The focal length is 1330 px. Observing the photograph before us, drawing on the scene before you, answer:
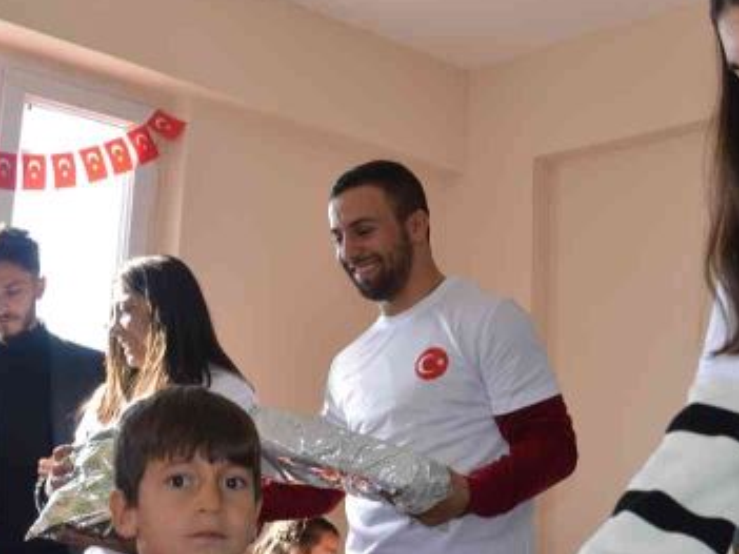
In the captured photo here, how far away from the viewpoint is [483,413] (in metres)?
2.58

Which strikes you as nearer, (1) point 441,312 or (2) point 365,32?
(1) point 441,312

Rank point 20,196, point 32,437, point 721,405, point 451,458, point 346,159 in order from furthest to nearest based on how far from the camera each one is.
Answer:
point 346,159, point 20,196, point 32,437, point 451,458, point 721,405

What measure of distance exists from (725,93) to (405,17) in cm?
465

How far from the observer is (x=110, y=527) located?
2.07 meters

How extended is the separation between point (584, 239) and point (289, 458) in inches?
151

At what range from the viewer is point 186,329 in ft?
8.79

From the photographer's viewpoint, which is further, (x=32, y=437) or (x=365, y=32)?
(x=365, y=32)

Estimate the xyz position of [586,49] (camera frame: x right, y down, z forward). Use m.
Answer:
(0.96, -1.01, 5.92)

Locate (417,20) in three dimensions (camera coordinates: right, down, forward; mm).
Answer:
(217, -1127, 5918)

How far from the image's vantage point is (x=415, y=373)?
102 inches

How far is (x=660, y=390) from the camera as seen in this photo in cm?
540

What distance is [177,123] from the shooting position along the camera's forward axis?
17.9ft

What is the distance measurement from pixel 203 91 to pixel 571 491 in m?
2.26

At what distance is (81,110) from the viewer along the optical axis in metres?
5.25

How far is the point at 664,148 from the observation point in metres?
5.58

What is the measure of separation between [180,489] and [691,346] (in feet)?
12.6

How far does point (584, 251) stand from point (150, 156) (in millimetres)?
1913

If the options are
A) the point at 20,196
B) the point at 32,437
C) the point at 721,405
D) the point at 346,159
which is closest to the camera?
the point at 721,405

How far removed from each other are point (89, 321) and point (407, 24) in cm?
195

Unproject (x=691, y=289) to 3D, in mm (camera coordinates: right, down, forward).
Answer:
(1309, 50, 5351)

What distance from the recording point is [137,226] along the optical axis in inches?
210

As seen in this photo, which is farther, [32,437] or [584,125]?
[584,125]
